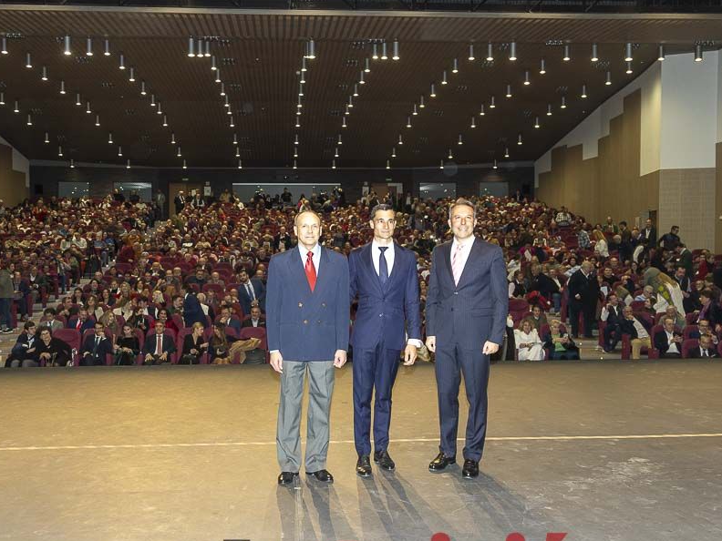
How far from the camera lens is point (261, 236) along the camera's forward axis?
2014 centimetres

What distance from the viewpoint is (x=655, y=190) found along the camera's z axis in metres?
21.3

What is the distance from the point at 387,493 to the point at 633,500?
3.83 feet

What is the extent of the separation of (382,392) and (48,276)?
44.6ft

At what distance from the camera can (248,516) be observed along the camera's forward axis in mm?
3618

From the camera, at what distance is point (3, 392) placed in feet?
20.3

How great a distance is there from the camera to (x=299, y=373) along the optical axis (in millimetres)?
4265

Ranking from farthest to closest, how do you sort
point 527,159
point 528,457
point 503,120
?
point 527,159, point 503,120, point 528,457

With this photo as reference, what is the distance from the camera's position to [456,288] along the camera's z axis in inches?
175

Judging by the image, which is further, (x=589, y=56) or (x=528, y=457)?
(x=589, y=56)

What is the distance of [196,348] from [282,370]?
459 centimetres

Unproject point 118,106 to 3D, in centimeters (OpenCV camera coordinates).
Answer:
(-828, -563, 2668)

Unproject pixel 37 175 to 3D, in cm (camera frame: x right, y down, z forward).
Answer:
(-1531, -451, 3680)

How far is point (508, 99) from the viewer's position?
26.0 metres

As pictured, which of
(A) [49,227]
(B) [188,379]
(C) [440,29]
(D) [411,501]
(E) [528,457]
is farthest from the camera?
(A) [49,227]

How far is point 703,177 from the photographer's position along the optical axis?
20.8 m

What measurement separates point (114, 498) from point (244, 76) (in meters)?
19.9

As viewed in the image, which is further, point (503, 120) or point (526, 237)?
point (503, 120)

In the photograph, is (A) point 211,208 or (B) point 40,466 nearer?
(B) point 40,466

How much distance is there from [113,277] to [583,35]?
33.4ft

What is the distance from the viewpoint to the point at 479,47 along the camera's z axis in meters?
18.9

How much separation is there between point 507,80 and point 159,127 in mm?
14371

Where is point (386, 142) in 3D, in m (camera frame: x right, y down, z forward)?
(1.10, -5.53, 34.29)
